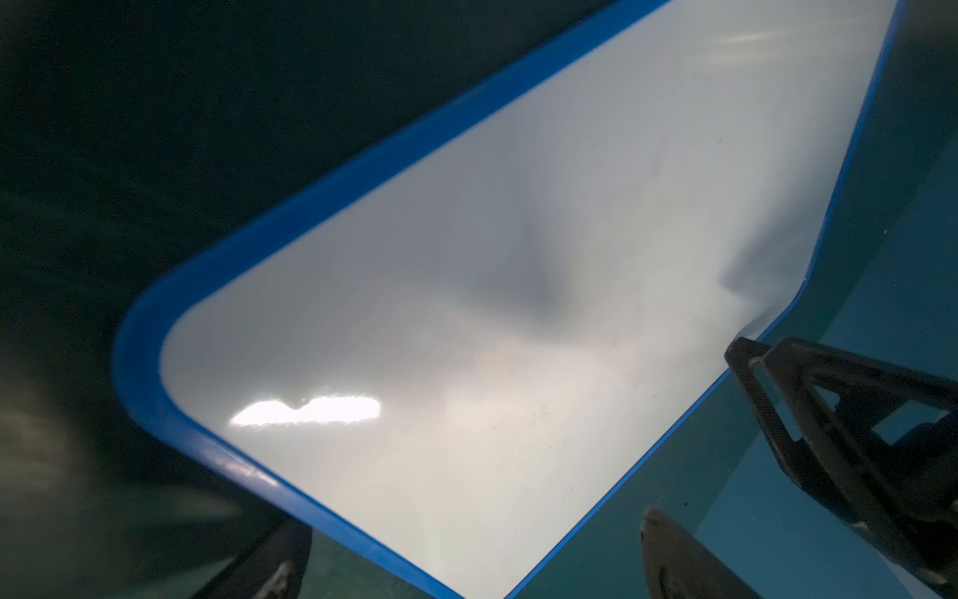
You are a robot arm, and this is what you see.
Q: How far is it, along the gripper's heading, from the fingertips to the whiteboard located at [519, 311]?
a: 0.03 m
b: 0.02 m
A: a
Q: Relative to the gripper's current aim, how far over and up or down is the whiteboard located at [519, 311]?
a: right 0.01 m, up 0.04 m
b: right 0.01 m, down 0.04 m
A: a
